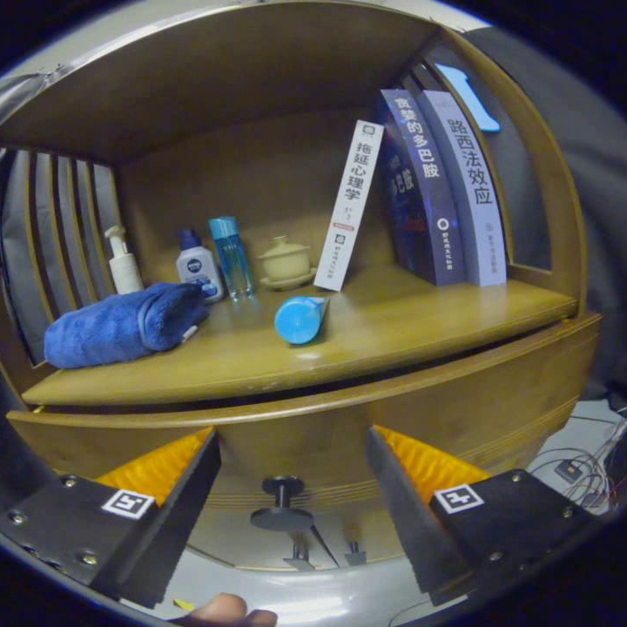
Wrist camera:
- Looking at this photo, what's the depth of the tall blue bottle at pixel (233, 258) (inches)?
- The depth is 15.8 inches.
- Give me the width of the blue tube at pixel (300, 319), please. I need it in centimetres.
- It's about 3.2 centimetres across.
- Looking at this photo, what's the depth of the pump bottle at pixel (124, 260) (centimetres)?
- 38.6 centimetres from the camera.
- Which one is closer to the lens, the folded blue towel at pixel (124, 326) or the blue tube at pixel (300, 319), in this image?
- Should be the blue tube.
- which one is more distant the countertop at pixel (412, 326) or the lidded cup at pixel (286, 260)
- My answer is the lidded cup.
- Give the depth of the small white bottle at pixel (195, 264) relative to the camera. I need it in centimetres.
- I'd say 41.5 centimetres.
